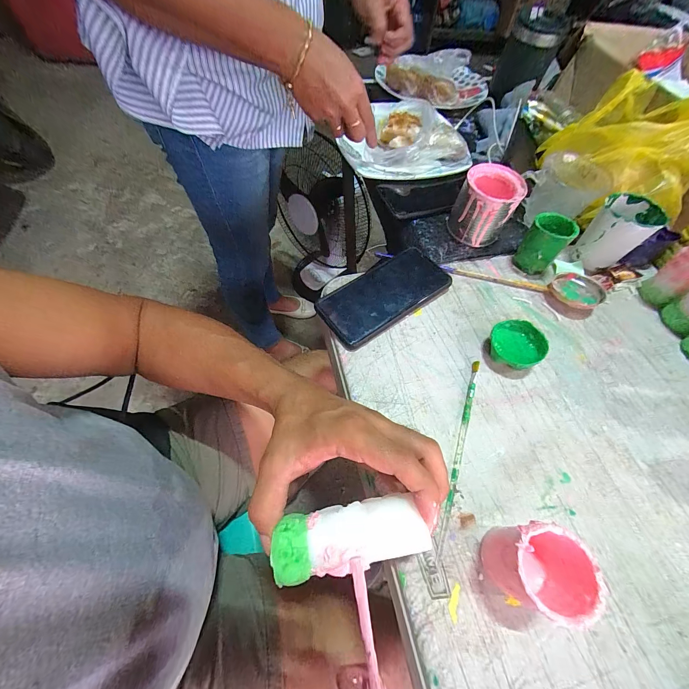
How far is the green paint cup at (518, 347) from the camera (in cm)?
32.3
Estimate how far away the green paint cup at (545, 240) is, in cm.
38.1
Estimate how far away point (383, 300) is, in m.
0.353
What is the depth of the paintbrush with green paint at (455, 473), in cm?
27.9
